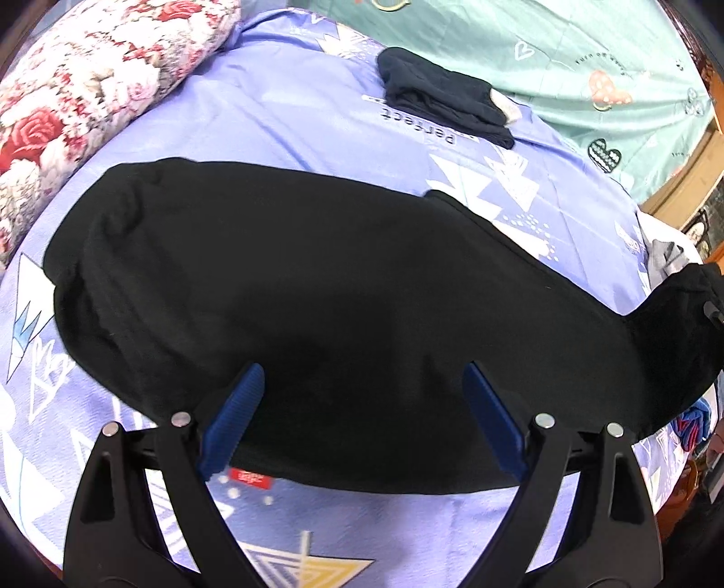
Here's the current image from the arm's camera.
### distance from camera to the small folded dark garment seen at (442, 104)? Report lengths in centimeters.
Approx. 30.4 cm.

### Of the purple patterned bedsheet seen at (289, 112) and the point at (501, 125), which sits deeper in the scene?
The point at (501, 125).

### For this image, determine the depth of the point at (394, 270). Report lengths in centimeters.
Approx. 18.3 cm.

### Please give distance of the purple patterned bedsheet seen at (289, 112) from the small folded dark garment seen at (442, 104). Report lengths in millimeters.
Approx. 200 mm.

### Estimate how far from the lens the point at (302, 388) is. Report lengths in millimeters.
Approx. 132 mm.

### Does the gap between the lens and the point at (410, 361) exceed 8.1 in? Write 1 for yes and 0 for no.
0

